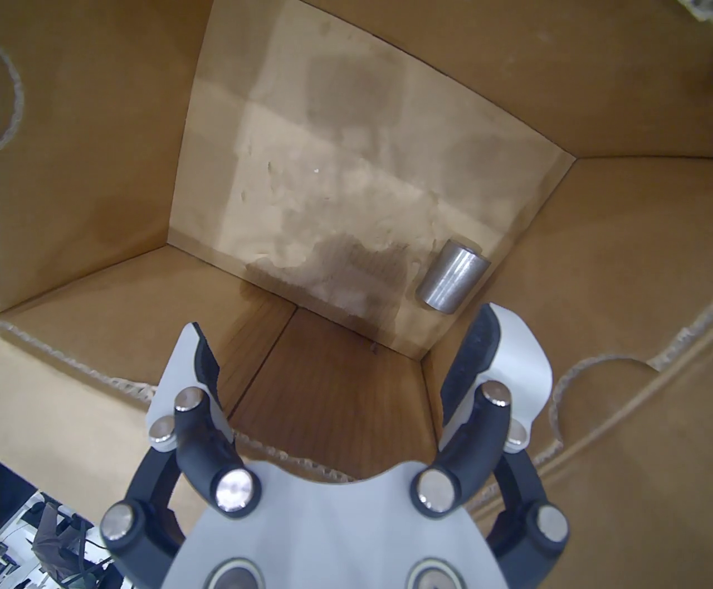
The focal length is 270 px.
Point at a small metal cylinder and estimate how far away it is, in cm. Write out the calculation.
Location: (453, 275)
Edge pixels: (429, 307), (473, 246)
Size in pixels = √((473 - 429)² + (307 - 246)²) = 75 px
Actual size ≈ 6.3 cm
Depth = focal length · actual size / size in pixels = 270 · 6.3 / 75 = 22.7 cm
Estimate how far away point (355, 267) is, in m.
0.26
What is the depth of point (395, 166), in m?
0.22
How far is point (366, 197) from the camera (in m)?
0.23
